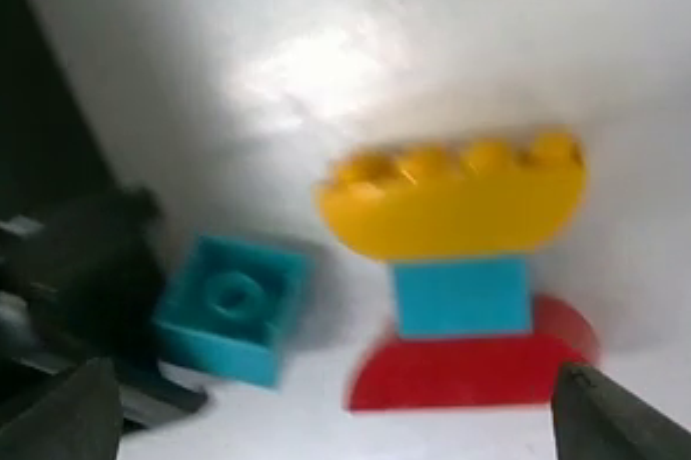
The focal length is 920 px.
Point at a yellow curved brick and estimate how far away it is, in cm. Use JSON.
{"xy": [484, 197], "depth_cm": 20.8}
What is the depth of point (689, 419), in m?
0.24
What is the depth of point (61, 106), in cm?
24.4
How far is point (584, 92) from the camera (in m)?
0.23
